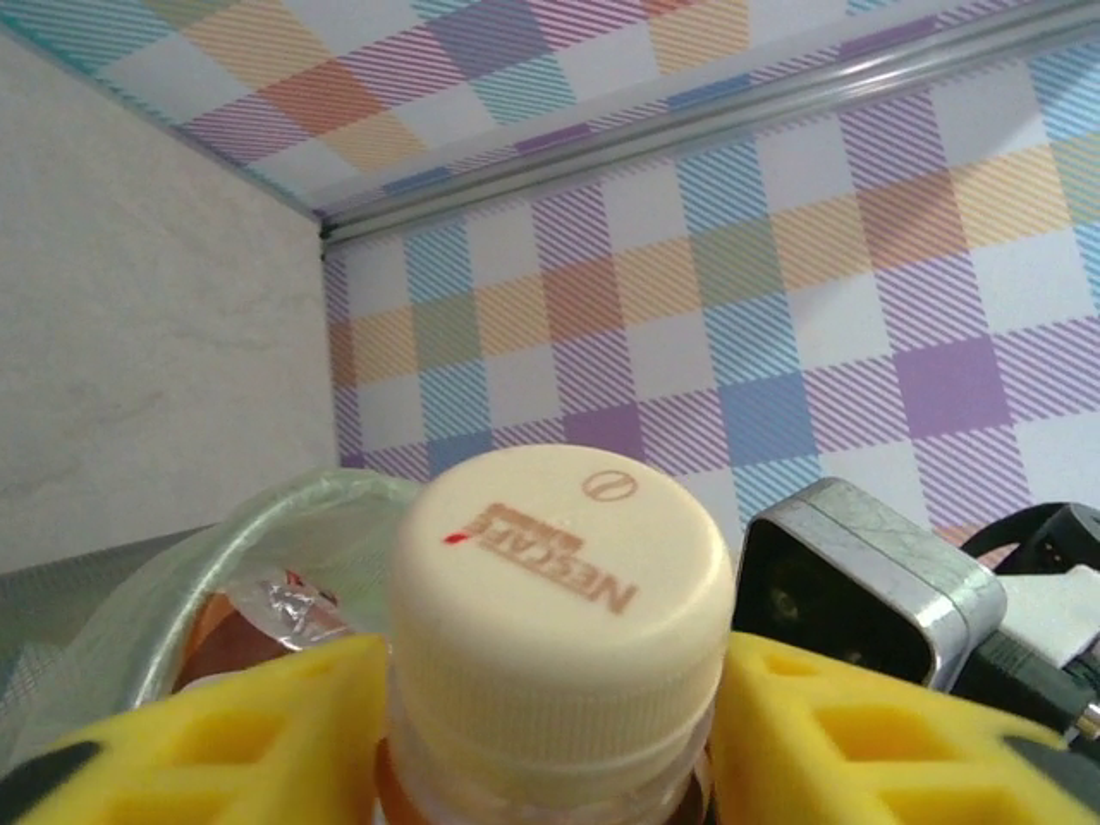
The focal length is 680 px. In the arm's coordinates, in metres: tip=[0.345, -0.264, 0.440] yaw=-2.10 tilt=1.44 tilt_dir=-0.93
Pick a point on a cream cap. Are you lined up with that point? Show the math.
Cream cap: pixel (550, 576)
Where the gripper would land if lowered vertically: left of the image
Offset right in the image: about -0.033 m (as if seen from straight overhead; perspective puts the point's pixel right of the landing spot)
Offset up in the image: about -0.003 m
Image right, in the arm's axes = (cos(yaw), sin(yaw)) = (cos(-2.10), sin(-2.10)) = (-0.505, -0.863)
Image up, in the arm's axes = (-sin(yaw), cos(yaw)) = (0.863, -0.505)
Move = offset right * image right + offset up * image up = -0.033 * (-0.505, -0.863) + (-0.003) * (0.863, -0.505) = (0.014, 0.030) m
New position = tip + move = (0.345, -0.264) + (0.014, 0.030) = (0.359, -0.234) m
Distance to move = sqrt(0.014^2 + 0.030^2) = 0.033 m
Lined up (within 0.02 m)? 0.033 >= 0.02, so no
